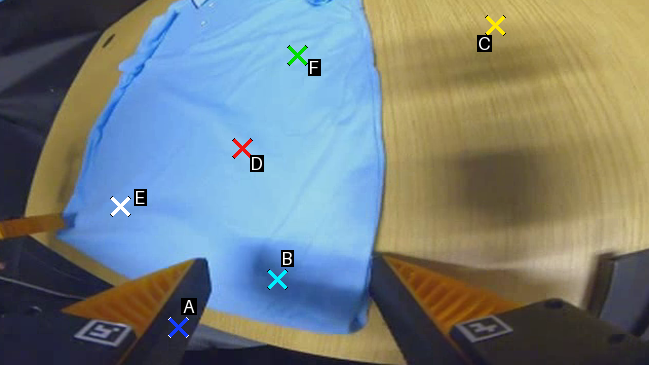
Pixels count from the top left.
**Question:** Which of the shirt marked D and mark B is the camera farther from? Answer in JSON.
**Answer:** {"estimate": "shirt marked D"}

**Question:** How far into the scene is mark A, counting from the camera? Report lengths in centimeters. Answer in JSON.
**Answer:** {"estimate_cm": 10.0}

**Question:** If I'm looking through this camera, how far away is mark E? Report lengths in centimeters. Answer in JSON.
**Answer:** {"estimate_cm": 30.8}

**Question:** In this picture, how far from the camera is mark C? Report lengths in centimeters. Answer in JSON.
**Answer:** {"estimate_cm": 18.2}

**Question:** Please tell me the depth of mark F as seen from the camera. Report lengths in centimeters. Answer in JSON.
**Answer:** {"estimate_cm": 26.0}

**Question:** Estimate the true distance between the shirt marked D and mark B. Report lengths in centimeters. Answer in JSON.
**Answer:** {"estimate_cm": 11.9}

